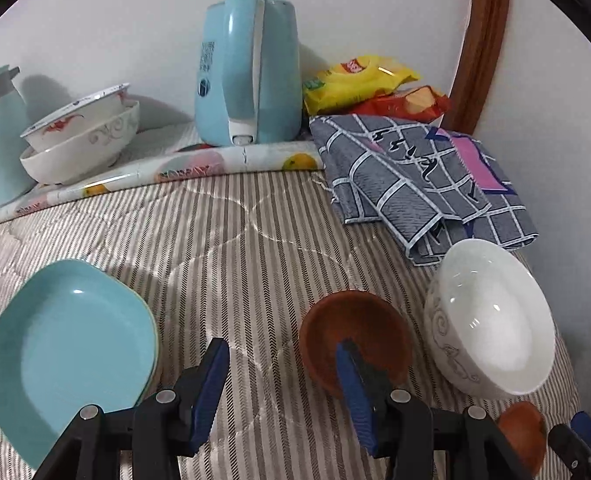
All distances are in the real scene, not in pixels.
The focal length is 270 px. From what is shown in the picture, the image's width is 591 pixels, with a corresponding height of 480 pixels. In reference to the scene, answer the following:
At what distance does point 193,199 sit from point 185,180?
4.0 cm

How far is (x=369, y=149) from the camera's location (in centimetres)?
23.6

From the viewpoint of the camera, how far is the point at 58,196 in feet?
0.799

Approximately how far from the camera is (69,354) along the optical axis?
0.130m

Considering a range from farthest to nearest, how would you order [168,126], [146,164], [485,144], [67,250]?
[485,144] → [168,126] → [146,164] → [67,250]

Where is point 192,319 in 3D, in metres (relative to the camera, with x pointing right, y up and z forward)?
(-0.074, -0.056, 0.178)

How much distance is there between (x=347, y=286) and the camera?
0.210 metres

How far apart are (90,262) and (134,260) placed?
5.1cm

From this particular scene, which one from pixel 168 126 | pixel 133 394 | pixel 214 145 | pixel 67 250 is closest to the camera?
pixel 133 394

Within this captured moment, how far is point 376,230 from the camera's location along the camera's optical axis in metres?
0.259

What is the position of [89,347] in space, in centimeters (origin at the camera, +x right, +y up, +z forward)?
(-14.6, -7.1, 13.8)

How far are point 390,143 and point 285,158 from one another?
0.119 m

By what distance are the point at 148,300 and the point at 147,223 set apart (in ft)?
0.300

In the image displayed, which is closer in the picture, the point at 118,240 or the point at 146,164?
the point at 118,240

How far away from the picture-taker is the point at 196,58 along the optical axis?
34.3cm

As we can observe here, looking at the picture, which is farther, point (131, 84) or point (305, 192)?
point (131, 84)

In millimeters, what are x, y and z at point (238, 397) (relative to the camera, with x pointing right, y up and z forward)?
(-36, -98, 145)

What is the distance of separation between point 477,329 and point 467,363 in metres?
0.083

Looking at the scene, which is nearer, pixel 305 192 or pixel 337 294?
pixel 337 294

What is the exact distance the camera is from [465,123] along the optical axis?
0.462 m

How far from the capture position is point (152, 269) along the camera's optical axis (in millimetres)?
205

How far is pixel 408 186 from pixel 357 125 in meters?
0.113

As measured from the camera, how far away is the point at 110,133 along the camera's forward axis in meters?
0.251
